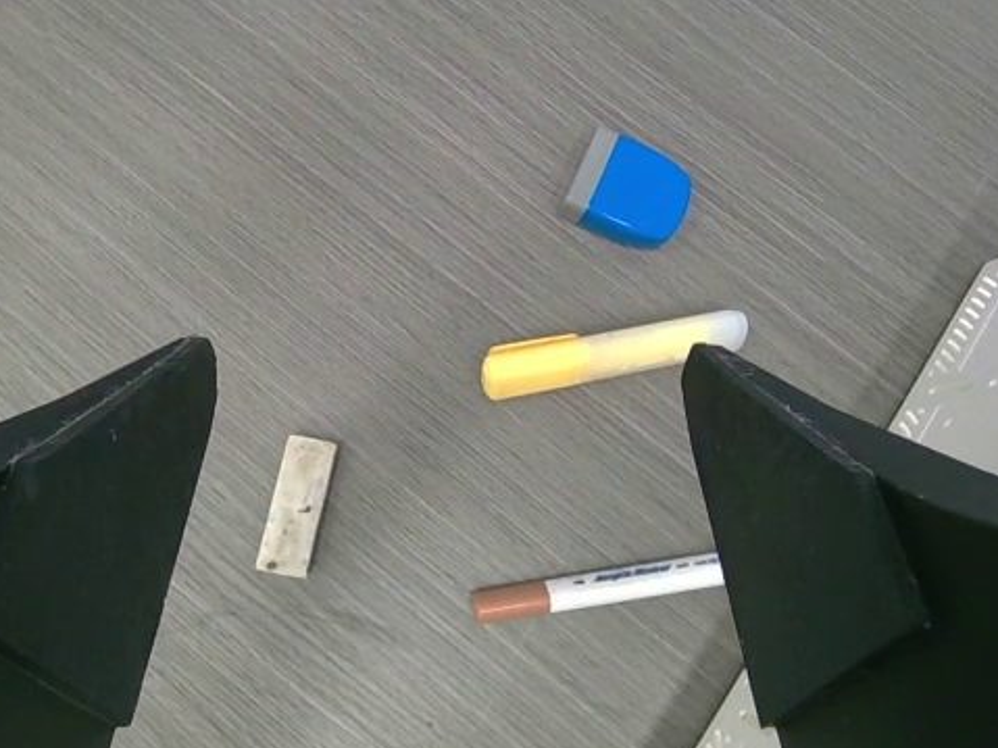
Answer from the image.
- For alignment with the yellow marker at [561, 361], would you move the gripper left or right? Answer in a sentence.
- For alignment with the yellow marker at [561, 361], the direction of travel is right.
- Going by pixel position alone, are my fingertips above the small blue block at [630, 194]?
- No.
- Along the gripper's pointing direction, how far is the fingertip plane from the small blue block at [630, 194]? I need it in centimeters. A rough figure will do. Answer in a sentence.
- In the pointing direction, the distance still to close between the jaws and the small blue block at [630, 194] is 18 cm.
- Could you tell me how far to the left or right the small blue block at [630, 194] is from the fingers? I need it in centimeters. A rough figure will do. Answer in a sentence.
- In the left-right direction, the small blue block at [630, 194] is displaced from the claw by 8 cm right.
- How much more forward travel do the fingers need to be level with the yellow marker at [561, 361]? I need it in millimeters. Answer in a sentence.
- Along where the gripper points, the separation between its tips and the yellow marker at [561, 361] is 106 mm.
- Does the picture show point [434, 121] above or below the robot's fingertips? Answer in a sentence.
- In the picture, point [434, 121] is above the robot's fingertips.
